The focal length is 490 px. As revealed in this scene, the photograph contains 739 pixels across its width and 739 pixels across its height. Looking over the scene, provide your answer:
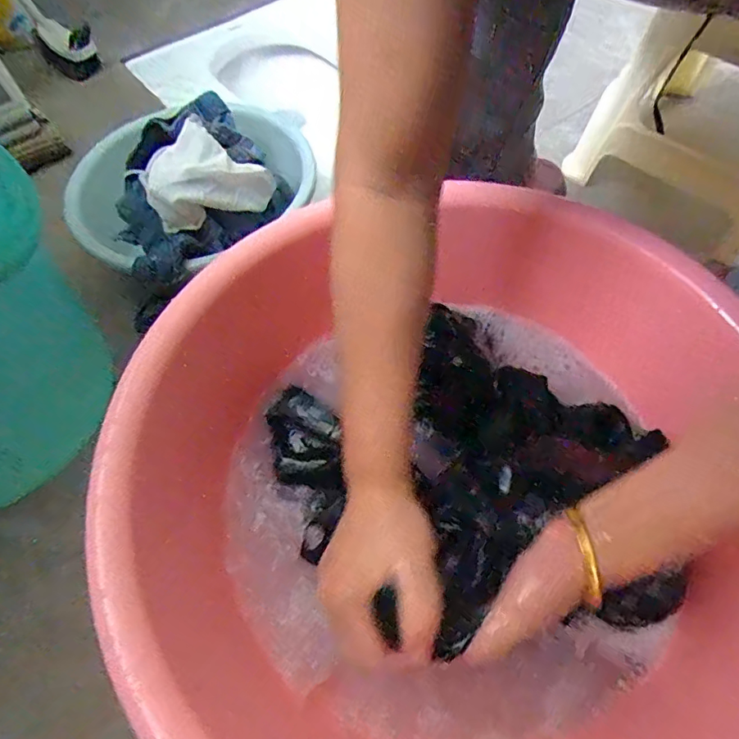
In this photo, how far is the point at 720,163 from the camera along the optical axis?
1.920ft

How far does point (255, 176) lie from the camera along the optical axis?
1.750ft

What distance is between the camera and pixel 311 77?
3.536ft

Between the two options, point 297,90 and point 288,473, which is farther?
point 297,90

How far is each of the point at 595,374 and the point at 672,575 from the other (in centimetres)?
18.4

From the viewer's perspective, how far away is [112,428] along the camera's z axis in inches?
13.24

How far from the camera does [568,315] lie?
18.95 inches

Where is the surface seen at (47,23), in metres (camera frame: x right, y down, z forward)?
(-0.553, -0.595, 0.848)

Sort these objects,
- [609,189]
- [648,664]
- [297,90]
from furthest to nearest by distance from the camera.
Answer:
[297,90]
[609,189]
[648,664]

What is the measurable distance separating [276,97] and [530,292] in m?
0.789

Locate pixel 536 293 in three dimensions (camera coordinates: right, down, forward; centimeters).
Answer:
(16.4, -7.4, 48.4)

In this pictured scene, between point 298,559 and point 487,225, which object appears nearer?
point 298,559

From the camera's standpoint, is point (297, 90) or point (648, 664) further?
point (297, 90)

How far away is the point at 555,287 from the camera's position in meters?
0.479

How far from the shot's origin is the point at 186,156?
0.481 meters

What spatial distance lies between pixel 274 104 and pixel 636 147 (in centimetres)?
70.0

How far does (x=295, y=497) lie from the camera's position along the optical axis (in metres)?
0.435

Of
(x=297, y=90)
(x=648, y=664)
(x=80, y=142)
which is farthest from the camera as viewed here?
(x=297, y=90)

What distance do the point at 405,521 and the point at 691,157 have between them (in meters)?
0.597

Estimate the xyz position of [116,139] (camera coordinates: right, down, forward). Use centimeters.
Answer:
(-32.0, -29.1, 62.5)

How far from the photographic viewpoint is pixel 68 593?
1.583 feet

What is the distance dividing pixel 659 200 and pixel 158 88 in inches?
32.80

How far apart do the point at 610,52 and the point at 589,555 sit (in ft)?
3.082
